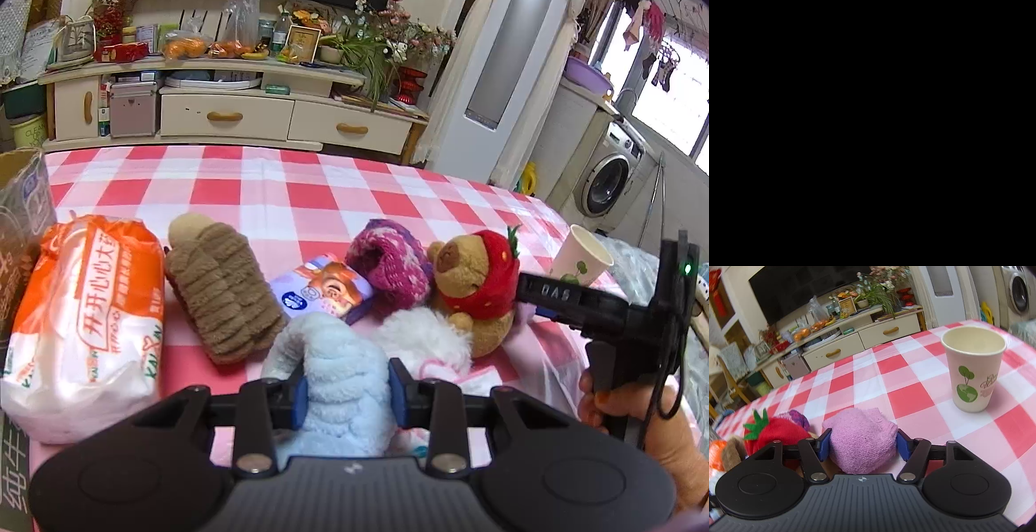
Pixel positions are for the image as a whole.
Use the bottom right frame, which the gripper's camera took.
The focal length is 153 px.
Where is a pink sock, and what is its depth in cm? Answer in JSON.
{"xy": [862, 439], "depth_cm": 10.8}
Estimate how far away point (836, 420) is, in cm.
13.3
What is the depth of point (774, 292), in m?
0.995
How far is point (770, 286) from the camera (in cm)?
94.3
